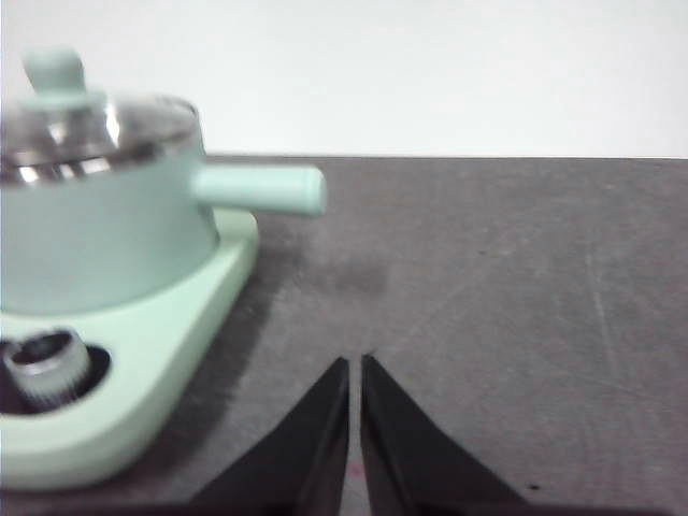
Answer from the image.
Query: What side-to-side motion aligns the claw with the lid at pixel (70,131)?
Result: About 0.171 m left, I think.
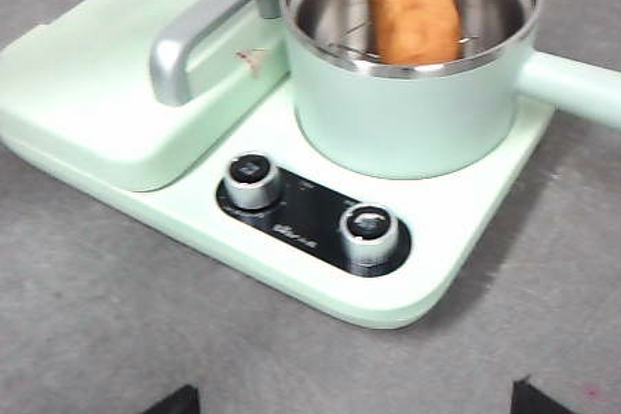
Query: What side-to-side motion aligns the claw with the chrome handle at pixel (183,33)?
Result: About 0.104 m left, I think.
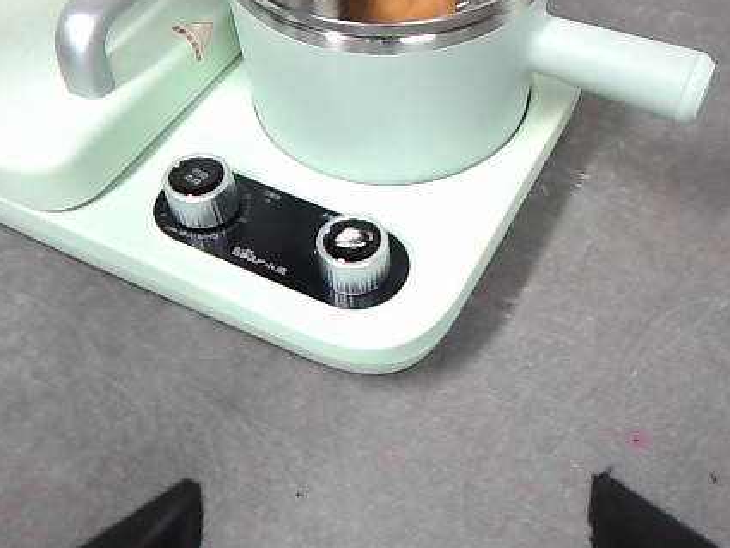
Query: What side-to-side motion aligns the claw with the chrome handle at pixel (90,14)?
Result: About 0.141 m left, I think.
